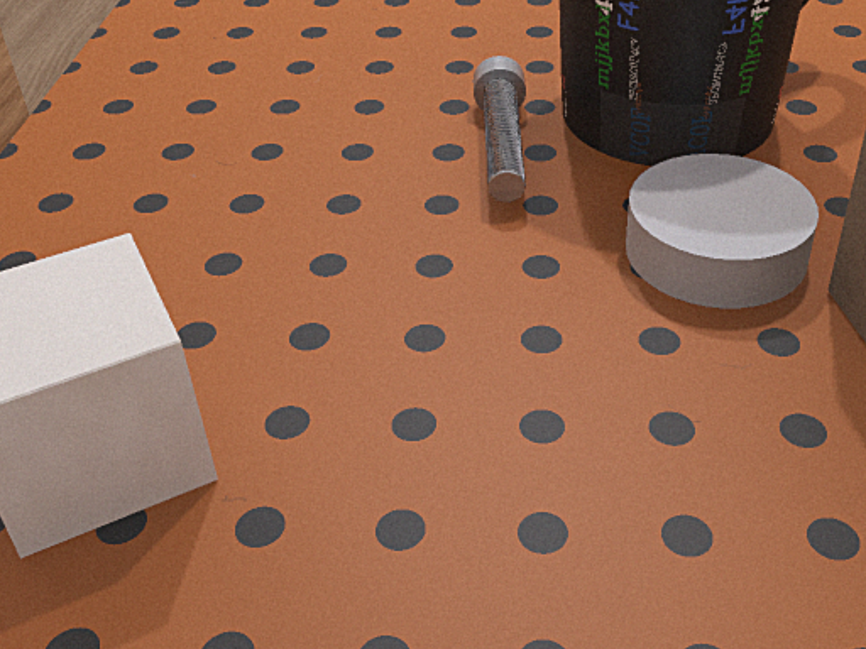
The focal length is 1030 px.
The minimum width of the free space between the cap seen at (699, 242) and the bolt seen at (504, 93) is 1.3 in.
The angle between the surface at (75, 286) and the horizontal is 0°.
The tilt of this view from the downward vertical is 49°.
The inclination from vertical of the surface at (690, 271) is 0°.
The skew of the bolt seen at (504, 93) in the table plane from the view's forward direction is 4°.
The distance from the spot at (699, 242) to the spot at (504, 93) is 4.1 in.
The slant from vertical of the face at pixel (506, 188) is 0°.
